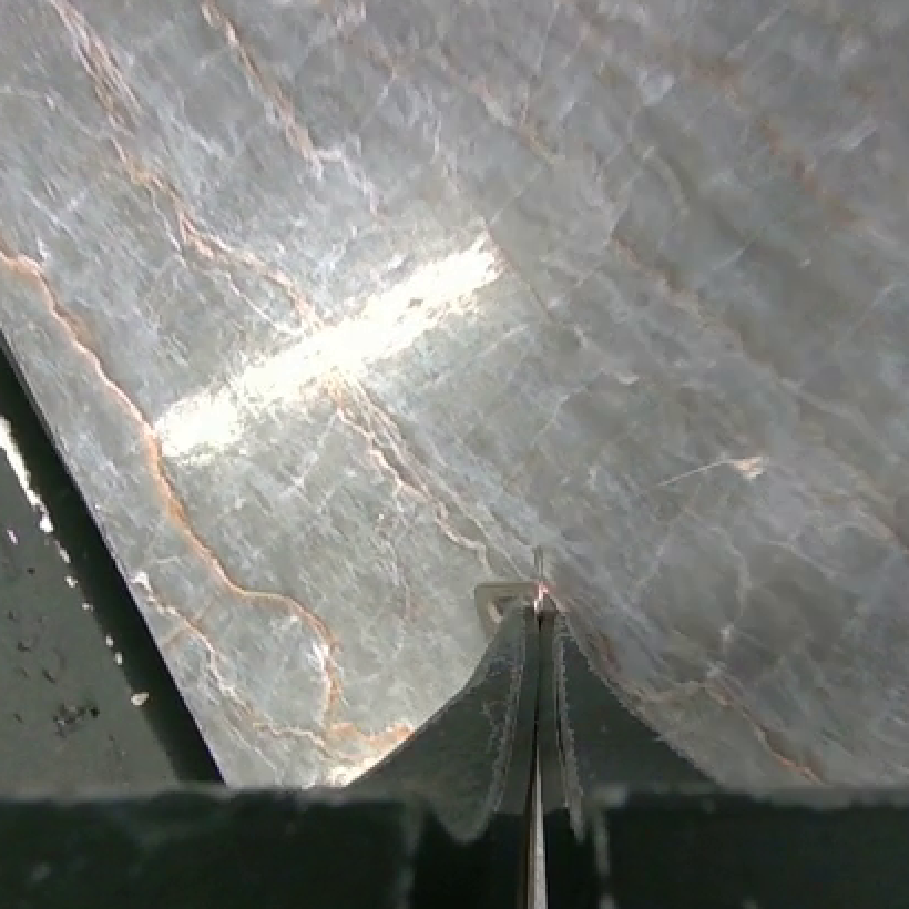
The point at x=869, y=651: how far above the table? Its height is 0.0 centimetres.
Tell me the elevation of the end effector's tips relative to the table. The drop is 2.1 centimetres.
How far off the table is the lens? It's 16.8 centimetres up.
